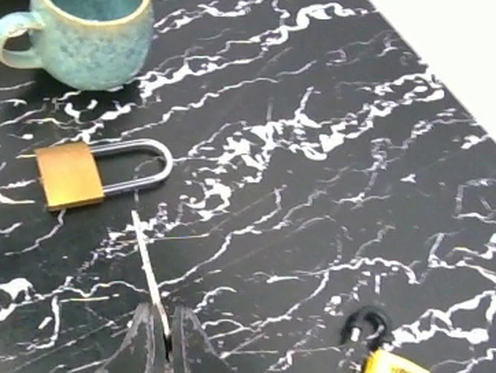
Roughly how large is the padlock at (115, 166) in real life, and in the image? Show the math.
Real span ≈ 11.5 cm
Edge pixels: (41, 180), (171, 157)
Span in the image = √((171 − 41)² + (180 − 157)²) = 132 px
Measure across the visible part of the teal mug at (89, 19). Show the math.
Real span ≈ 10.2 cm
Edge pixels: (31, 0), (151, 39)
Span in the image = √((151 − 31)² + (39 − 0)²) = 126 px
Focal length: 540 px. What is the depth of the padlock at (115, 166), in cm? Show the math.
Distance from the camera = focal length × real span ÷ span in the image = 540 × 11.5 ÷ 132 = 47.0 cm
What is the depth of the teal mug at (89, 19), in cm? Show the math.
Distance from the camera = focal length × real span ÷ span in the image = 540 × 10.2 ÷ 126 = 43.7 cm
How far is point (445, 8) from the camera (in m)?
0.563
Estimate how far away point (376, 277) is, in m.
0.469
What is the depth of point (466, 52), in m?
0.564
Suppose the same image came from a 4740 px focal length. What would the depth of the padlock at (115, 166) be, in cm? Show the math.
Distance from the camera = focal length × real span ÷ span in the image = 4740 × 11.5 ÷ 132 = 413.0 cm
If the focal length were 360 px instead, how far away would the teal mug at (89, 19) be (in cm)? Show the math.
Distance from the camera = focal length × real span ÷ span in the image = 360 × 10.2 ÷ 126 = 29.1 cm
